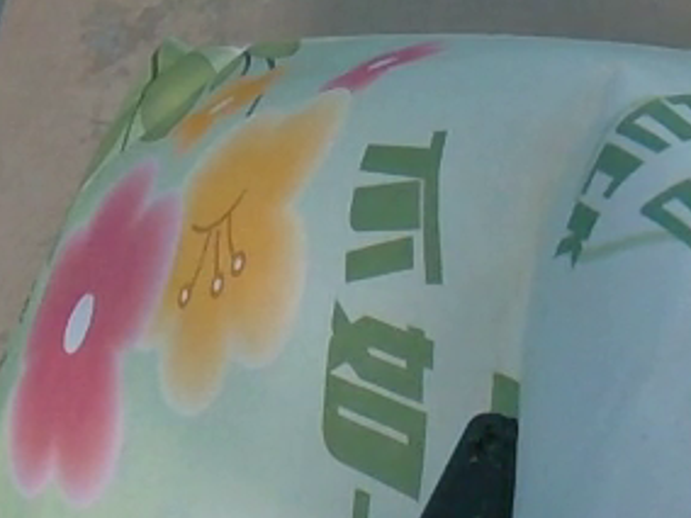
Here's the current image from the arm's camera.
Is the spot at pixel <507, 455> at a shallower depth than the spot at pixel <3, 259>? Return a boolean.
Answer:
True
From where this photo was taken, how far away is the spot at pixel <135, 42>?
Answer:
0.446 m
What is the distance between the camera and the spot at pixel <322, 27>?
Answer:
0.425 m
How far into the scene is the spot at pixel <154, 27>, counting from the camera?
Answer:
0.445 m
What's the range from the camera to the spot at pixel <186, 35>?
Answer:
0.438 m
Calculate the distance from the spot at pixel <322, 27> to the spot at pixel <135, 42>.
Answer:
0.087 m
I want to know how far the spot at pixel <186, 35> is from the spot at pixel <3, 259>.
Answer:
0.122 m
